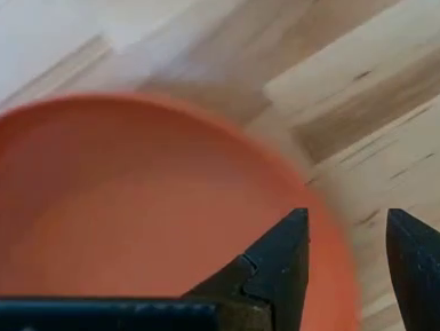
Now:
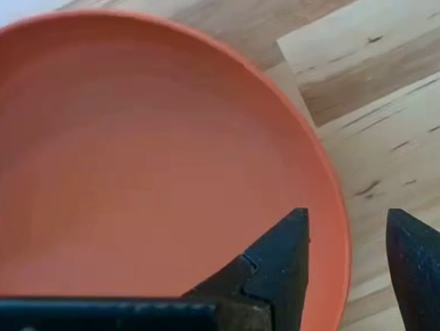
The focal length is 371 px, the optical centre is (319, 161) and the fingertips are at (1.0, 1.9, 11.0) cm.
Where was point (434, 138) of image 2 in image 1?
[430, 163]
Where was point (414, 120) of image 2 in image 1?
[409, 149]
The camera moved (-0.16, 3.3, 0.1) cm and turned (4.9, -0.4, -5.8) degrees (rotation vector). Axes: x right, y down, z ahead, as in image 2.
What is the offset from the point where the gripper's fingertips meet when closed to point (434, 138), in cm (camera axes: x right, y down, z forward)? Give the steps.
Match in image 1: (430, 163)
Lens distortion: small
Corrected for the turn = (430, 163) rotated by (-4.9, 0.4, 5.8) degrees = (431, 206)
Disparity in y = 206 - 138 = 68 px
Pixels from centre = 206 - 161 = 45 px
Depth = (focal length * move down - pixels from centre * move ahead) / disparity = (371 * 3.3 - 45 * 0.1) / 68 = (1224.3 - 4.5) / 68 = 1219.8 / 68 = 17.9 cm
Right of the camera = (x - centre x) * depth / focal length = (434 - 319) * 17.9 / 371 = 5.5 cm
Down from the camera = (y - centre y) * depth / focal length = (138 - 161) * 17.9 / 371 = -1.1 cm
From the fingertips = (right, down, depth) - fingertips = (5.5, -1.1, 17.9) - (1.0, 1.9, 11.0) = (4.5, -3.0, 6.9) cm
Would closing now pinch that exact spot? no
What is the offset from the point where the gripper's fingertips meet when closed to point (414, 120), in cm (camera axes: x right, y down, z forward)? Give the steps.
Match in image 1: (409, 149)
Lens distortion: small
Corrected for the turn = (409, 149) rotated by (-4.9, 0.4, 5.8) degrees = (411, 190)
Disparity in y = 190 - 120 = 70 px
Pixels from centre = 190 - 161 = 29 px
Depth = (focal length * move down - pixels from centre * move ahead) / disparity = (371 * 3.3 - 29 * 0.1) / 70 = (1224.3 - 2.9) / 70 = 1221.4 / 70 = 17.4 cm
Right of the camera = (x - centre x) * depth / focal length = (414 - 319) * 17.4 / 371 = 4.5 cm
Down from the camera = (y - centre y) * depth / focal length = (120 - 161) * 17.4 / 371 = -1.9 cm
From the fingertips = (right, down, depth) - fingertips = (4.5, -1.9, 17.4) - (1.0, 1.9, 11.0) = (3.5, -3.8, 6.4) cm
Would closing now pinch that exact spot? no
